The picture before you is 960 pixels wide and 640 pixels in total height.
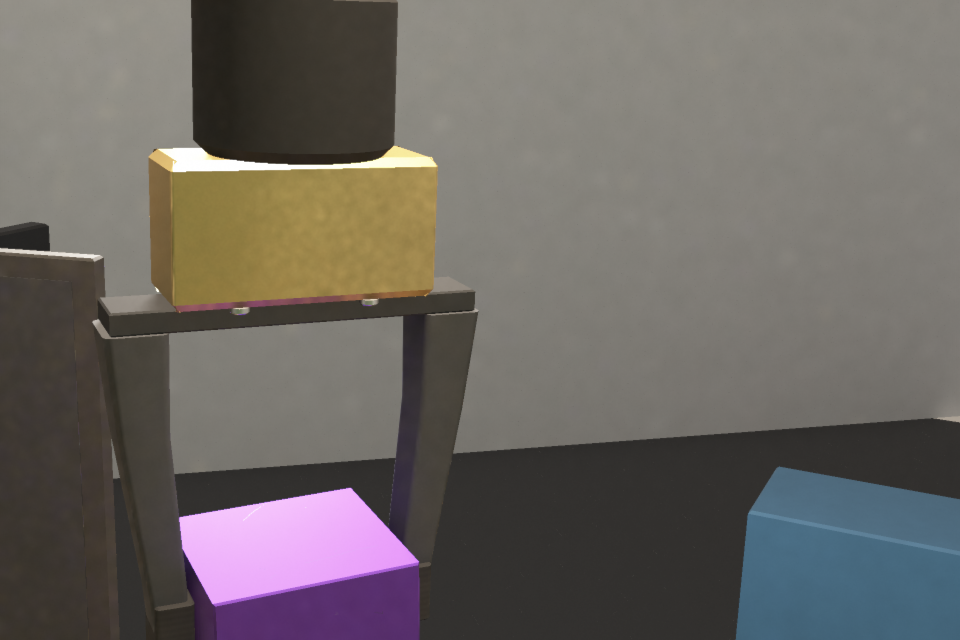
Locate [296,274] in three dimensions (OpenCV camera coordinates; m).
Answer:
(-0.046, -0.011, 0.309)

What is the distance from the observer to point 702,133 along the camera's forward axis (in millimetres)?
4087

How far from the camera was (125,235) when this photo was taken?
3636 mm

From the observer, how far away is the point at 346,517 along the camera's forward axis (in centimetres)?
35.6

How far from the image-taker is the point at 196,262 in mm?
298

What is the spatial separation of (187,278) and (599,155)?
3.768 metres

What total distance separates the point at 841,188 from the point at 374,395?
69.04 inches

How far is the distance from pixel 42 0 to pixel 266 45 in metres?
3.431

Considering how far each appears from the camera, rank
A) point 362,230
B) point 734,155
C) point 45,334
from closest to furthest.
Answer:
point 362,230 < point 45,334 < point 734,155

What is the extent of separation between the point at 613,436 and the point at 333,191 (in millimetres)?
4025

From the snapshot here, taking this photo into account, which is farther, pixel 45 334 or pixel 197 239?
pixel 45 334

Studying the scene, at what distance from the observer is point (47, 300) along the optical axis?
46.1cm

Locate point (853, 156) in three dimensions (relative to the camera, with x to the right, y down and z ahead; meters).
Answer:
(1.280, -0.560, 4.273)

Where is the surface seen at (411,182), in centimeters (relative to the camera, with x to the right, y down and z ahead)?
(-1.7, -3.5, 31.6)

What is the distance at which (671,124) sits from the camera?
404.7cm

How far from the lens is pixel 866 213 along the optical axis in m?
4.346

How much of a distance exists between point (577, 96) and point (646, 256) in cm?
59.1

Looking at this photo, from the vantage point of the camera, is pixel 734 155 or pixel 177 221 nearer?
pixel 177 221

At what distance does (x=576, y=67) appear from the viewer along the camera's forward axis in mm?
3905

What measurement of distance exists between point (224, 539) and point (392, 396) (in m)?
3.675

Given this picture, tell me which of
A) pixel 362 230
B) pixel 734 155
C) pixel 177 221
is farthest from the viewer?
pixel 734 155

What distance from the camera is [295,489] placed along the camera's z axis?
3.777 meters
